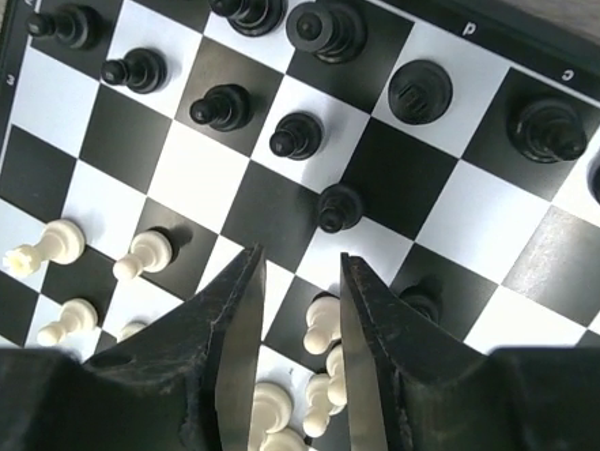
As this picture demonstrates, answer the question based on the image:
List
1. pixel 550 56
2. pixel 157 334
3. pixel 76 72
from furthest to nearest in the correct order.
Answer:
pixel 76 72 > pixel 550 56 > pixel 157 334

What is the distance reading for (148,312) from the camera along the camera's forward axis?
21.5cm

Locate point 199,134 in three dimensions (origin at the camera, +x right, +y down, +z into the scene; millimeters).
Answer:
(-35, -32, 187)

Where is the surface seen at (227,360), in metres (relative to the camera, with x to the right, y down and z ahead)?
(-0.012, 0.022, 0.087)

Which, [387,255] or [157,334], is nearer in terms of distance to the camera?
[157,334]

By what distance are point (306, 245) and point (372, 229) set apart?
24 millimetres

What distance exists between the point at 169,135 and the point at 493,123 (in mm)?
110

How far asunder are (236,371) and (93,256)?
138 millimetres

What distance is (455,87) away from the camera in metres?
0.161

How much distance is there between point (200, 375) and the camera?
0.068m

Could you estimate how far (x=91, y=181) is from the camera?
0.671 ft

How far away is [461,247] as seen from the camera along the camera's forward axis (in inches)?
6.88

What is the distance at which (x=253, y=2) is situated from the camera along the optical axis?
0.154 meters

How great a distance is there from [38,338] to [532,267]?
0.180m

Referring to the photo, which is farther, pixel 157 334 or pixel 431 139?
pixel 431 139

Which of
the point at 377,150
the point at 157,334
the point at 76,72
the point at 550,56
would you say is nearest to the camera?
the point at 157,334

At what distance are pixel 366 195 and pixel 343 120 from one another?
2.6 centimetres

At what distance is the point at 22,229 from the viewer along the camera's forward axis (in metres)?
0.220

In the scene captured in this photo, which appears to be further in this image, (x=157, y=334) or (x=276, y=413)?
(x=276, y=413)

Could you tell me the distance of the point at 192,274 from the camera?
0.205 metres

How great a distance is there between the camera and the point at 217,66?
0.584ft

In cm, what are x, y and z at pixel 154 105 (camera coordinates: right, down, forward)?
(-5.2, -4.3, 18.8)

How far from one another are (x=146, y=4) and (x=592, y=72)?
0.144 m
